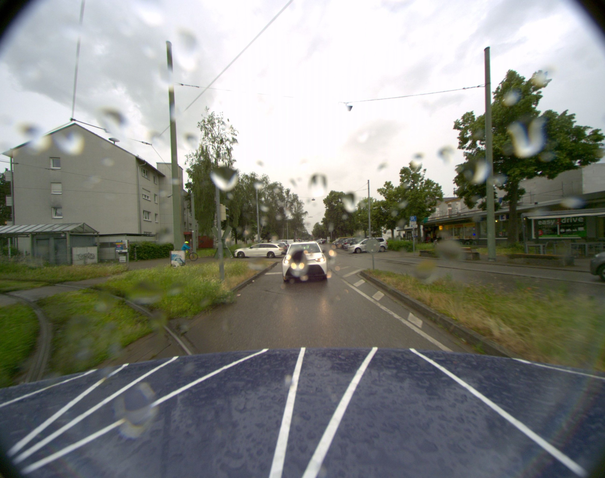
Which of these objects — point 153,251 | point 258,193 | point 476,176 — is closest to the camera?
point 476,176

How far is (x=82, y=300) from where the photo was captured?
20.9ft

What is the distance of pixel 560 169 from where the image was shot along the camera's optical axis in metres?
13.2

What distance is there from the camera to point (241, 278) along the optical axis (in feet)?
29.0

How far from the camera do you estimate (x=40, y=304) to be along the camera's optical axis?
6270mm

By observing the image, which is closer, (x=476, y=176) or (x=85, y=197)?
(x=476, y=176)

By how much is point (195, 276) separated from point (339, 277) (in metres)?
5.78

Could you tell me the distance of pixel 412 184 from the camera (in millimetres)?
28238

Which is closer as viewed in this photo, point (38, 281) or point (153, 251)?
point (38, 281)

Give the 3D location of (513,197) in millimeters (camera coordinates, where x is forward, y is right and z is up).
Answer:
(15526, 15305, 3235)

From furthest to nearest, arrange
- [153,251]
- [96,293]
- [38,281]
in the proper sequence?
[153,251]
[38,281]
[96,293]

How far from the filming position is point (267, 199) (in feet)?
161

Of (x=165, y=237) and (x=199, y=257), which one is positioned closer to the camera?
(x=199, y=257)

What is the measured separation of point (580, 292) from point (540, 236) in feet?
61.6

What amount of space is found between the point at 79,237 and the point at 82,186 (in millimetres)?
11282

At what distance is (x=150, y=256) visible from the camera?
19.6 m

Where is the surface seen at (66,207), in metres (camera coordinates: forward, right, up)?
(22.84, -25.51, 3.59)

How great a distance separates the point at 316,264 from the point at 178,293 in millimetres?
4607

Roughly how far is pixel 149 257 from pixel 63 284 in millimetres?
10475

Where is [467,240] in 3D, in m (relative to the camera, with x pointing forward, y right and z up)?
(27.61, 21.25, 0.19)

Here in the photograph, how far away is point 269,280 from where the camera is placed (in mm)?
9399

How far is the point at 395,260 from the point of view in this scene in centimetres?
1554

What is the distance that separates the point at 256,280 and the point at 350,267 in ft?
18.7
